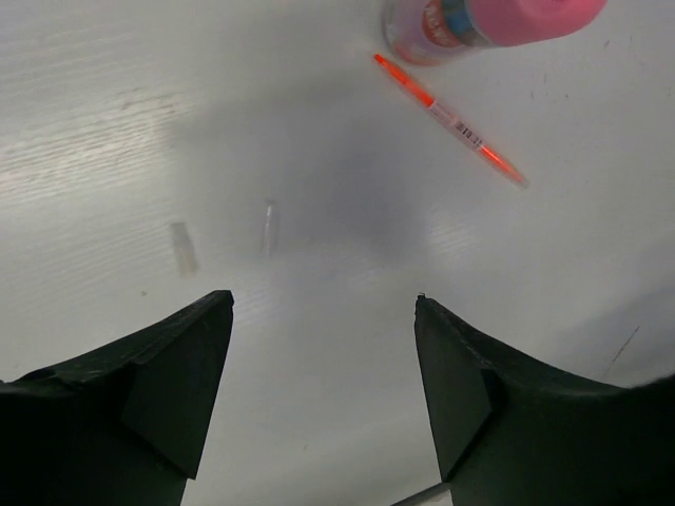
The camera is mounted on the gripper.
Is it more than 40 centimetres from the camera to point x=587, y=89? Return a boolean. false
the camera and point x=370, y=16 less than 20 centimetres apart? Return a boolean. false
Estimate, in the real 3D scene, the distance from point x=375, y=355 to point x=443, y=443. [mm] 219 millimetres
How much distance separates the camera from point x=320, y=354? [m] 0.306 metres
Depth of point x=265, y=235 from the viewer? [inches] 10.4 inches
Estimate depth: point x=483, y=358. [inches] 3.4 inches
